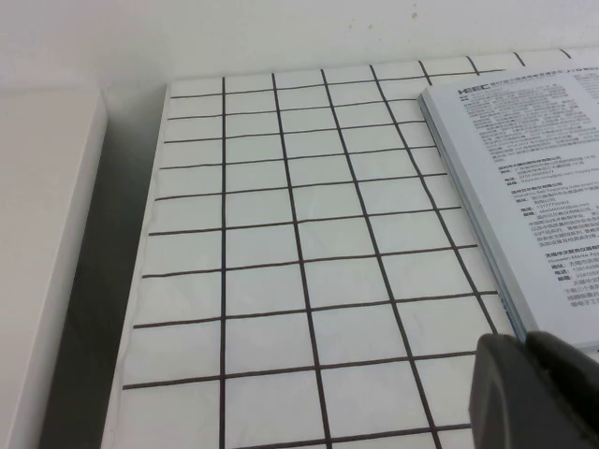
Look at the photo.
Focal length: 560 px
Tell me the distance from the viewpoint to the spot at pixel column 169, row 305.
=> ~0.36 metres
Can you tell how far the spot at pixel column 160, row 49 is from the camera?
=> ~0.58 metres
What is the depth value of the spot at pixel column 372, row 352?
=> ~0.32 metres
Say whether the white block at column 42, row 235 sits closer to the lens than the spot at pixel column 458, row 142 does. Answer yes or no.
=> Yes
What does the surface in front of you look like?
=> It is a white surface marked with a grid of black lines.
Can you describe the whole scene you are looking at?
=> I see a white surface with a black grid, and most of its middle is empty. A flat, pale item covered in small printed text lies on the right, and a plain white edge or panel runs along the left. Part of a dark gripper shows at the lower right.
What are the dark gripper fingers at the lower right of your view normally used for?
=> Grasping and holding objects
